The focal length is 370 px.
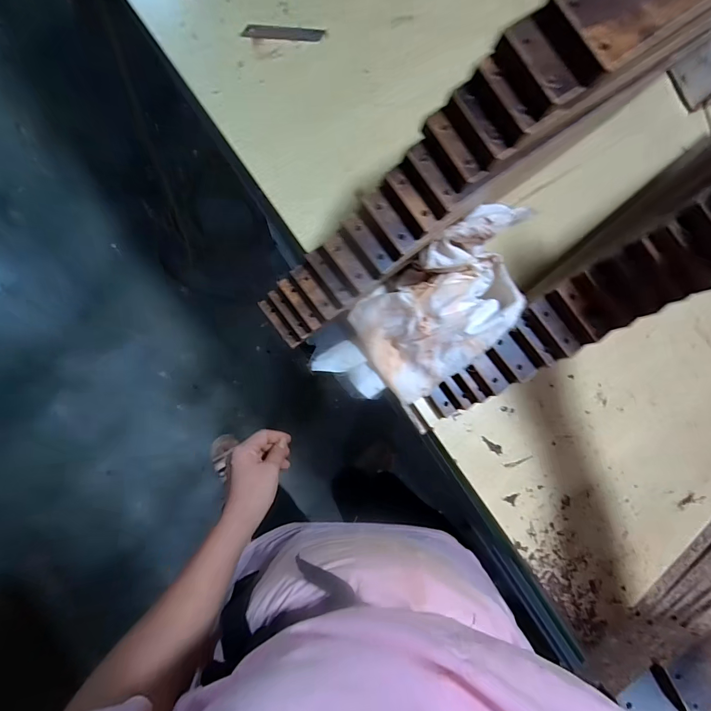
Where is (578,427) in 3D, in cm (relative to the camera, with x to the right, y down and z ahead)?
(27.1, 8.7, 44.5)

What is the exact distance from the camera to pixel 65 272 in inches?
51.26

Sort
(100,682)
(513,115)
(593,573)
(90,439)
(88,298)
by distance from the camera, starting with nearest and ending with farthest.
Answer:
(513,115)
(100,682)
(593,573)
(90,439)
(88,298)

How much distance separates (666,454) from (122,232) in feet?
5.374

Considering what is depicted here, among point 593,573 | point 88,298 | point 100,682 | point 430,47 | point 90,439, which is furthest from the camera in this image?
point 88,298

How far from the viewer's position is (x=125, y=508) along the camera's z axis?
1.151 metres

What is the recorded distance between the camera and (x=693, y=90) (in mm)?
497

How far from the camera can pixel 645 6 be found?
22.8 cm

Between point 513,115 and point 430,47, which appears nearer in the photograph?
point 513,115

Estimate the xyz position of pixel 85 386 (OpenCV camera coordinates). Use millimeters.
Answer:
(-870, 99, 1182)

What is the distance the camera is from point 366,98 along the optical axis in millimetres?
454

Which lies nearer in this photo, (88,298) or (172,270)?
(172,270)

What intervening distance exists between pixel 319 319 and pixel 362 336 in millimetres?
53

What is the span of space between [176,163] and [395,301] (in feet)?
3.759

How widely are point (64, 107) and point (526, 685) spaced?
187.0cm

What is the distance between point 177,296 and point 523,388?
3.769 feet

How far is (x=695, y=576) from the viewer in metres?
0.417

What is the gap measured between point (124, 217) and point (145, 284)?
1.080 feet

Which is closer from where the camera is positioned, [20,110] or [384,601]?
[384,601]

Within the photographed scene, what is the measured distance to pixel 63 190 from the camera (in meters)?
1.275

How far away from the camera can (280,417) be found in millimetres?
1204

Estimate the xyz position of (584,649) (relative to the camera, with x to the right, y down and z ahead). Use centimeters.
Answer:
(25.9, 33.2, 41.4)

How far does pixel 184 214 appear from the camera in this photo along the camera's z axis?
118.8cm
